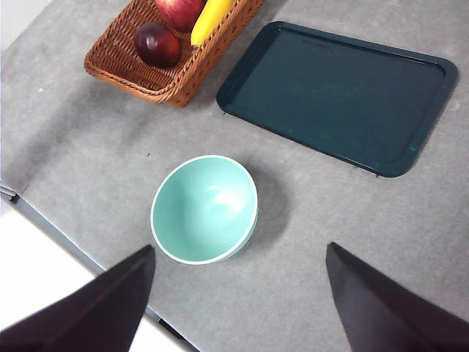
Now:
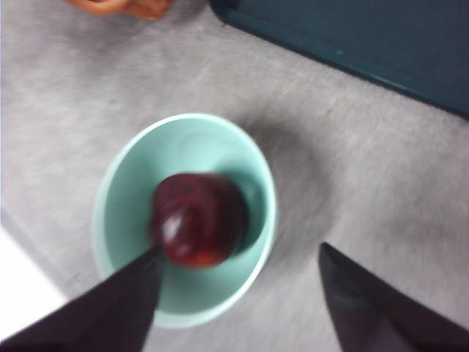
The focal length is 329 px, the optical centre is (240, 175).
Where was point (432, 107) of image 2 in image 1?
[338, 159]
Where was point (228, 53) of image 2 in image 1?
[227, 128]
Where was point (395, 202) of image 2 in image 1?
[321, 208]
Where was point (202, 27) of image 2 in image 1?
[211, 113]
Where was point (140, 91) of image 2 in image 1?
[168, 148]
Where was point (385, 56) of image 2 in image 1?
[314, 133]
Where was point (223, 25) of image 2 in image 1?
[224, 113]
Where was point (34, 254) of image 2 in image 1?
[79, 256]
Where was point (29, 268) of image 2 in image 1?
[74, 266]
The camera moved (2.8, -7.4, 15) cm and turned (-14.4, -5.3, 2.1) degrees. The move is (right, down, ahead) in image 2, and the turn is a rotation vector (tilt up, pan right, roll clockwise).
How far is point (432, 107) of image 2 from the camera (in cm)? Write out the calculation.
In image 1: (338, 159)
Lens distortion: small
With the camera's turn undone = (338, 159) rotated by (14.4, 5.3, -2.1) degrees = (376, 67)
Disparity in x = 376 − 432 = -56 px
Pixels from centre = 376 − 240 = 136 px
Depth = (focal length × move right − pixels from centre × move ahead) ÷ disparity = (329 × 2.8 − 136 × 15) ÷ (-56) = (921.2 − 2040) ÷ (-56) = -1118.8 ÷ (-56) = 20.0 cm
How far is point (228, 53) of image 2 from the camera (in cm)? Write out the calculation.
In image 1: (227, 128)
Lens distortion: small
With the camera's turn undone = (227, 128) rotated by (14.4, 5.3, -2.1) degrees = (254, 38)
Disparity in x = 254 − 228 = 26 px
Pixels from centre = 254 − 240 = 14 px
Depth = (focal length × move right − pixels from centre × move ahead) ÷ disparity = (329 × 2.8 − 14 × 15) ÷ 26 = (921.2 − 210) ÷ 26 = 711.2 ÷ 26 = 27.4 cm
